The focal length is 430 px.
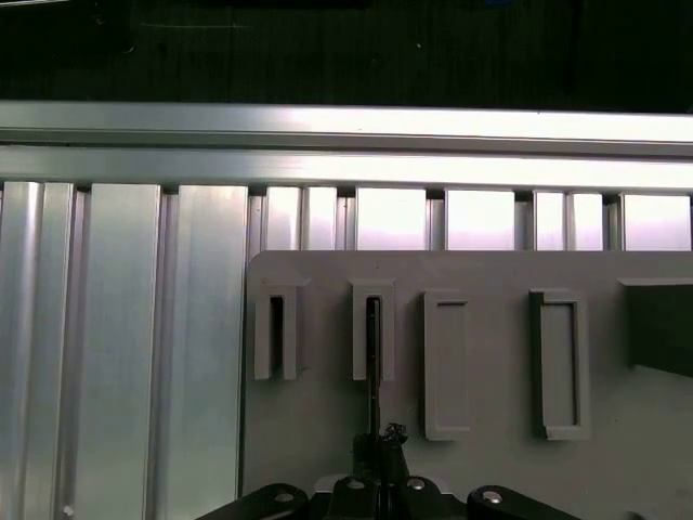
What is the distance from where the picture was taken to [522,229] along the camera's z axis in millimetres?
192

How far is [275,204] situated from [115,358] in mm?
97

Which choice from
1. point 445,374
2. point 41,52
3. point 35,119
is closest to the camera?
point 445,374

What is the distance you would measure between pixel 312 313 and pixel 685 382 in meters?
0.161

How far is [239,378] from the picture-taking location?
184 millimetres

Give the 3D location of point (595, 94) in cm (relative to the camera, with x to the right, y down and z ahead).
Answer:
(62.6, -42.9, 106.2)

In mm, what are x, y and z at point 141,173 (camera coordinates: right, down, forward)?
(-91, -41, 191)

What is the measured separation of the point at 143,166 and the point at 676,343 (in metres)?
0.226

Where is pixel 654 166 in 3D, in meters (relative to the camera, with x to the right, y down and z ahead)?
(0.141, -0.045, 0.193)

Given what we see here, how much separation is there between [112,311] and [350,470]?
0.405 ft

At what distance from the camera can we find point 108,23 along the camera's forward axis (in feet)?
3.454

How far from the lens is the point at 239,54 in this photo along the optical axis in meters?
1.055

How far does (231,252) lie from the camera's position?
189 millimetres

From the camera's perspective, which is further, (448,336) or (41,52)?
(41,52)

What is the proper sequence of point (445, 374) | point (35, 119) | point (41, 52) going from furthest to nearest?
point (41, 52)
point (35, 119)
point (445, 374)

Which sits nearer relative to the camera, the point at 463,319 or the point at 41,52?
the point at 463,319

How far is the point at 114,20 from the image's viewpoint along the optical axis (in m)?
1.053

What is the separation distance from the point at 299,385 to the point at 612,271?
0.142 metres

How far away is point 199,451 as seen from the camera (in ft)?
0.602

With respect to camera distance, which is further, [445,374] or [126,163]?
[126,163]

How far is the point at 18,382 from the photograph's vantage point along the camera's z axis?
18.5cm

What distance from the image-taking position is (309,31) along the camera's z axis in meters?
1.061

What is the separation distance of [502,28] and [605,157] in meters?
1.070
